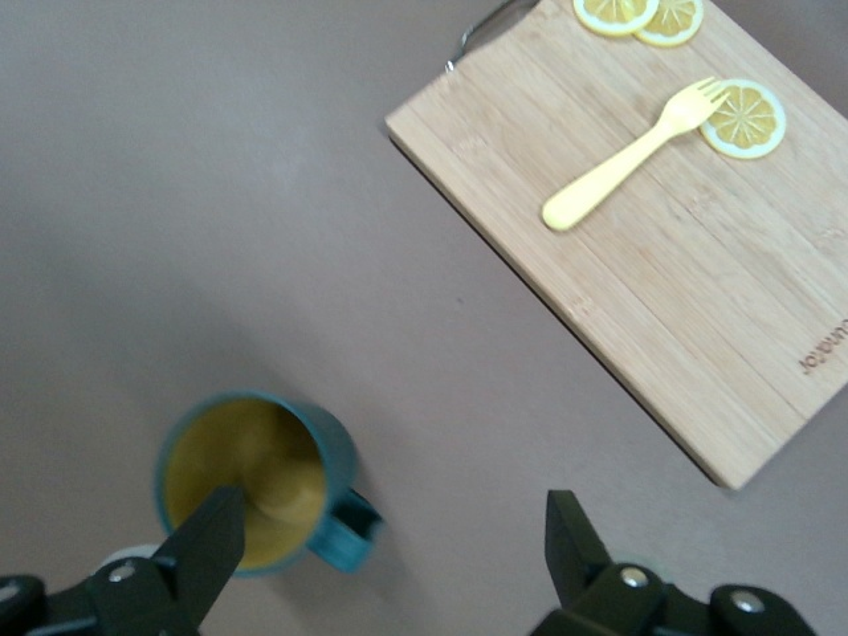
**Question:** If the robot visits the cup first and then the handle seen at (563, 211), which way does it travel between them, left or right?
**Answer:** right

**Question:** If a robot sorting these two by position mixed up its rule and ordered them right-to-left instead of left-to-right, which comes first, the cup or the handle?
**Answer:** the handle

